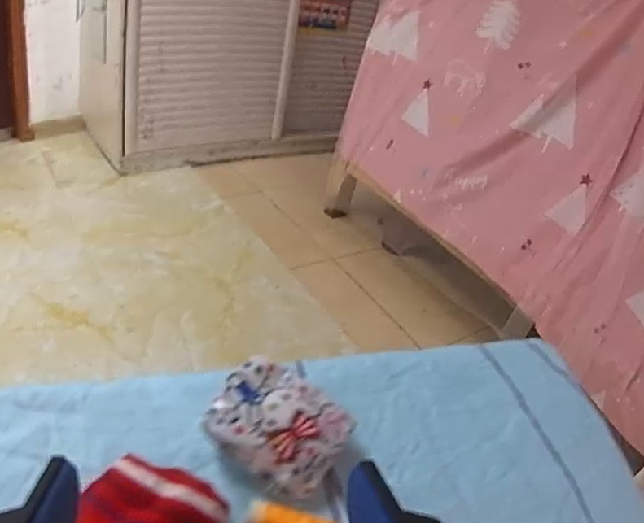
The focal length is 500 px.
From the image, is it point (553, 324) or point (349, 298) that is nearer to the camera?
point (553, 324)

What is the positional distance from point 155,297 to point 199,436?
4.130ft

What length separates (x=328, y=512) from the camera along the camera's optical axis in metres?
0.231

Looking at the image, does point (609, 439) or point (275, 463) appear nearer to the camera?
point (275, 463)

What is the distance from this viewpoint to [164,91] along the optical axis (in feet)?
6.252

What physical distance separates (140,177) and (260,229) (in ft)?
1.950

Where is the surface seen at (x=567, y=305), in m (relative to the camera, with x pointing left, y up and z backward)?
(-0.701, -0.092, -1.296)

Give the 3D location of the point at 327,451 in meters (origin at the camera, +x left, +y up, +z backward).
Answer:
(-0.005, -0.095, -0.240)

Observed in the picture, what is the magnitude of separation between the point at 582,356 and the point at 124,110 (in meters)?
1.816

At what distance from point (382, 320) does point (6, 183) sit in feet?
5.218

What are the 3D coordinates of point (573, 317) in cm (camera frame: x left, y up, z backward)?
(-71.3, -12.3, -127.8)

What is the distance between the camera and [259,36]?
2021mm

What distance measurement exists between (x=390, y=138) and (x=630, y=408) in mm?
1148

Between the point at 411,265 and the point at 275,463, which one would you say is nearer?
the point at 275,463

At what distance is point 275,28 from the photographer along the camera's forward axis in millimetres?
2049

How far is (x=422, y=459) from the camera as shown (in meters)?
0.275

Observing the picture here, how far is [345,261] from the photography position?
181.8 centimetres

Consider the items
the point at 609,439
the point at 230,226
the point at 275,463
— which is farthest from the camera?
the point at 230,226

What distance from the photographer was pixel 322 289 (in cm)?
165.4

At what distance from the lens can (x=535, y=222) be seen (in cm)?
137.9

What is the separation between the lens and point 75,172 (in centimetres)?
194.9

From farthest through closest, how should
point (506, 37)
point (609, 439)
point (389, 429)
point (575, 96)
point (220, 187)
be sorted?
point (220, 187) > point (506, 37) > point (575, 96) > point (609, 439) > point (389, 429)

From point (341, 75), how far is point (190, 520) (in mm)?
2518
